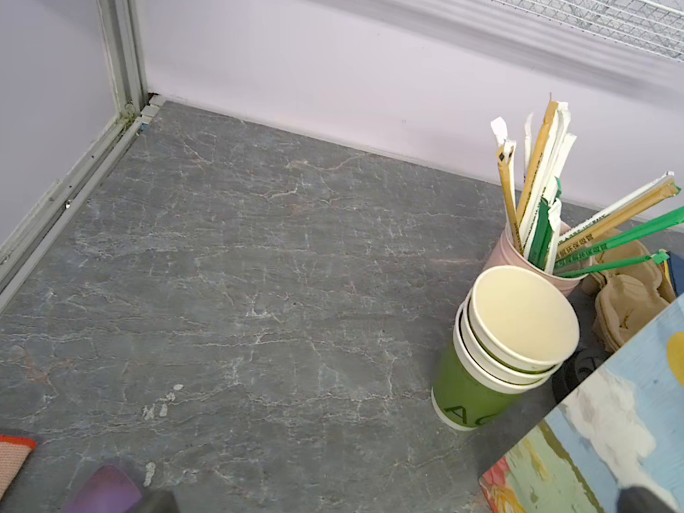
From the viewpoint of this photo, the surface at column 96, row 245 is 49.1 cm away.
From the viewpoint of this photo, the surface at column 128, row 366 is 41.0 cm away.
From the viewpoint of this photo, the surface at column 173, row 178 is 57.8 cm away.
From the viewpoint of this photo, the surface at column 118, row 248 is 49.3 cm away.
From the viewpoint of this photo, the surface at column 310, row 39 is 62.8 cm away.
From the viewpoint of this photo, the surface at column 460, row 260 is 56.8 cm away.
